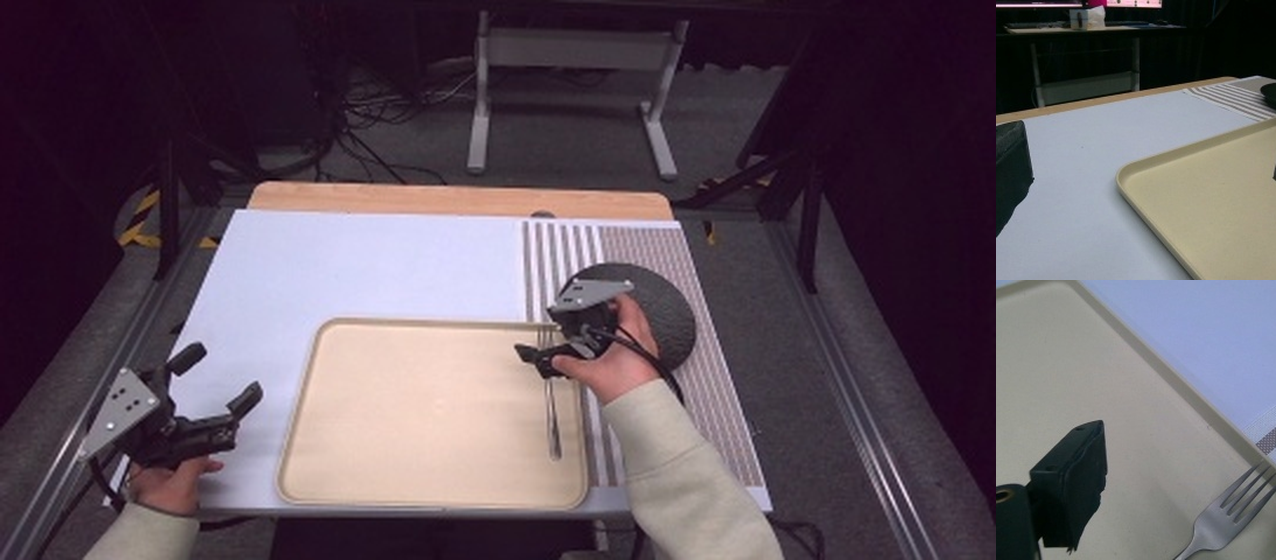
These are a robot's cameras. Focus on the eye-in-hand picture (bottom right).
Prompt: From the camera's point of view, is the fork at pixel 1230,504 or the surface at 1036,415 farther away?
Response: I'd go with the surface at 1036,415.

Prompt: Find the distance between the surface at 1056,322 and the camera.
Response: The camera is 11.1 inches from the surface at 1056,322.

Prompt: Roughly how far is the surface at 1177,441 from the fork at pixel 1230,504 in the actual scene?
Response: The distance is about 2.3 inches.

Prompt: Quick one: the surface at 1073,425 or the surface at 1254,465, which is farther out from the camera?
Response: Looks like the surface at 1073,425.

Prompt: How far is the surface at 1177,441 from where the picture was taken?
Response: Its depth is about 7.4 inches.

